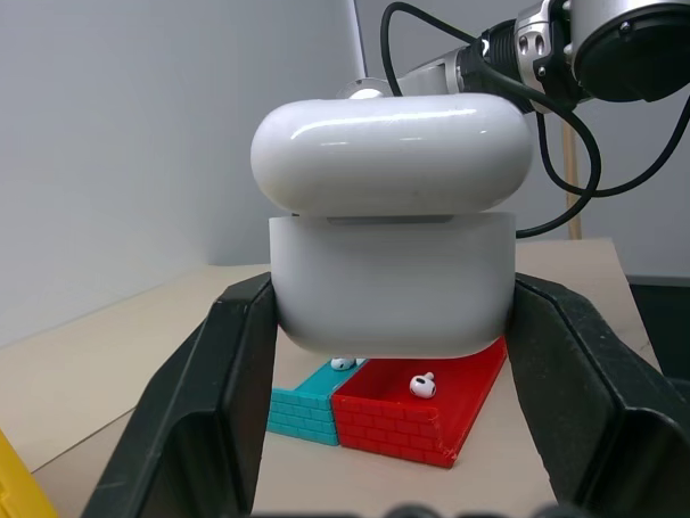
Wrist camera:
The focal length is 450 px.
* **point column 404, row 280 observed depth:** 87 millimeters
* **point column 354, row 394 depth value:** 284 millimeters
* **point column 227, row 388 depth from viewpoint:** 62 millimeters
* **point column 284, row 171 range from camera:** 75 millimeters
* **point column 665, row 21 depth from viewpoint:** 221 millimeters
